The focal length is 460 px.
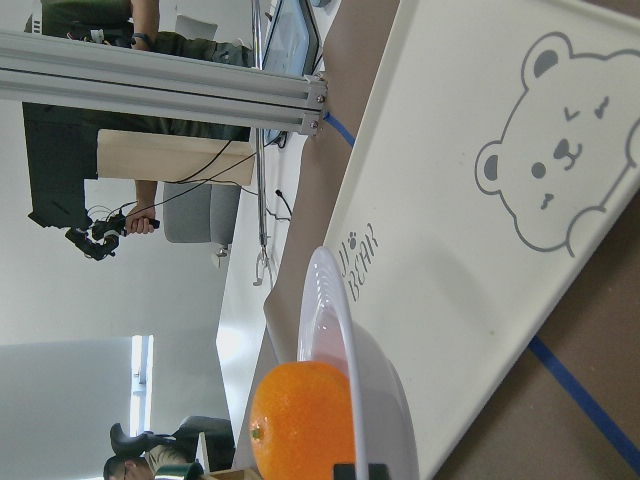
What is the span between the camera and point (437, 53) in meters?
0.37

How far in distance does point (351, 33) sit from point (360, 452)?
470mm

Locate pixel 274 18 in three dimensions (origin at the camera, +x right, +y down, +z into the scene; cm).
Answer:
(-9.8, -47.0, 98.5)

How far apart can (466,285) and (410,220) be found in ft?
0.28

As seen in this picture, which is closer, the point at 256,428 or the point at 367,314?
the point at 256,428

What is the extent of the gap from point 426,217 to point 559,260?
12.9 centimetres

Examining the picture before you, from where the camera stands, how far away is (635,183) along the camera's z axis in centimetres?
22.0

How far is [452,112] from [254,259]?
0.94 m

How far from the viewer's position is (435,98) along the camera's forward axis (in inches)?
14.52

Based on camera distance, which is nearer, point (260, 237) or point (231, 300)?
point (260, 237)

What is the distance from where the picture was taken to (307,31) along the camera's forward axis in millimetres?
816

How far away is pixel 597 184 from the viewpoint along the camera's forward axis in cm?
24.2

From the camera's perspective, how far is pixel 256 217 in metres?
1.20

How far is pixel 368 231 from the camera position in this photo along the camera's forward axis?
0.46 metres

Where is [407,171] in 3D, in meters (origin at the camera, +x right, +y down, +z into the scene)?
(0.076, -0.058, 0.402)

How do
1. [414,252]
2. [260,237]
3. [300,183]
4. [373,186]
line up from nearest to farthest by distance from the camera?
[414,252]
[373,186]
[300,183]
[260,237]

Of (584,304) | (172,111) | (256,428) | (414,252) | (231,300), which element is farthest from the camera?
(231,300)

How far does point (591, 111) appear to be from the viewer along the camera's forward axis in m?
0.25

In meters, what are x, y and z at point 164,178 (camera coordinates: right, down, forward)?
(-0.403, -0.155, 1.194)

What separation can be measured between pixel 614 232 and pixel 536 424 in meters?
0.12

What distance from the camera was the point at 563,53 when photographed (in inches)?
10.32

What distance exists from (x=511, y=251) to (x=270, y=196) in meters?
0.87

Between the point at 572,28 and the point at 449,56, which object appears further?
the point at 449,56
